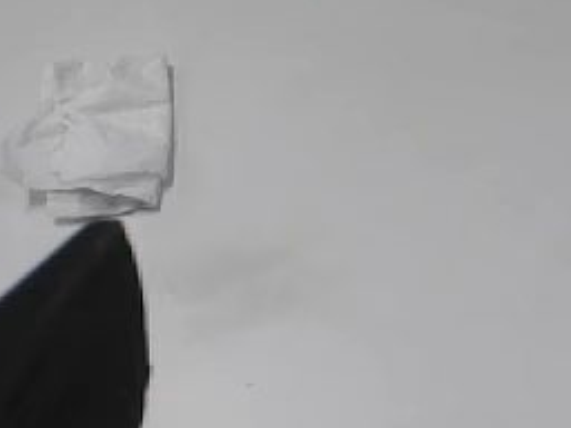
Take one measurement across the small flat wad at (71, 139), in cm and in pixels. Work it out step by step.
True size ≈ 5.7 cm
Edge pixels: (14, 139), (172, 139)
Size in the image = 172 - 14 = 158 px
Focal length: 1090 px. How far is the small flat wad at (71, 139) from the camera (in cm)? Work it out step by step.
Distance = focal length × true size / size in the image = 1090 × 5.7 / 158 = 39.3 cm
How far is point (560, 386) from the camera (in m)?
0.324
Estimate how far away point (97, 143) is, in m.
0.381
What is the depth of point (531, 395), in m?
0.323
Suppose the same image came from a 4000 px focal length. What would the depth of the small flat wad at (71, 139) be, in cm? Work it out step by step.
Distance = focal length × true size / size in the image = 4000 × 5.7 / 158 = 144.3 cm
